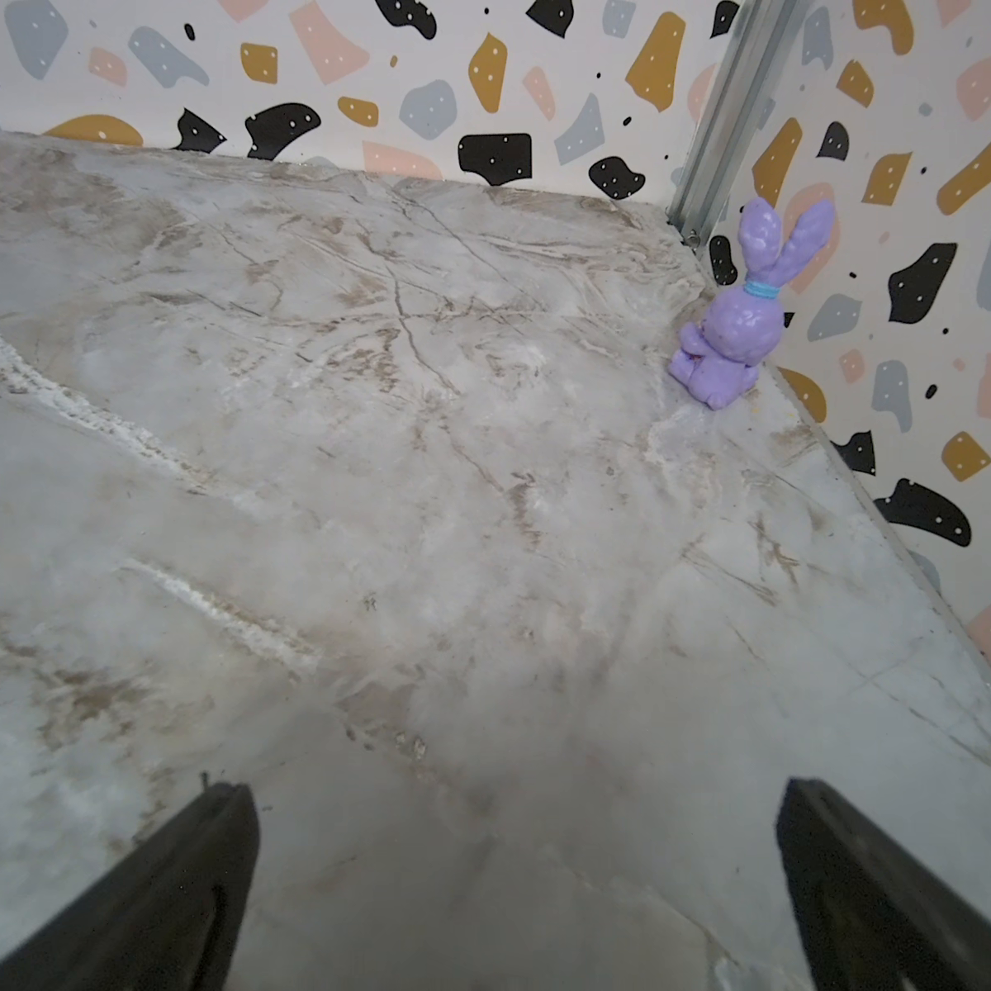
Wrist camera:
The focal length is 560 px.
| distance from camera to the purple rabbit at pixel <723, 353> | 263 millimetres |
| the purple rabbit at pixel <723, 353> side relative to gripper (left/right) | right |
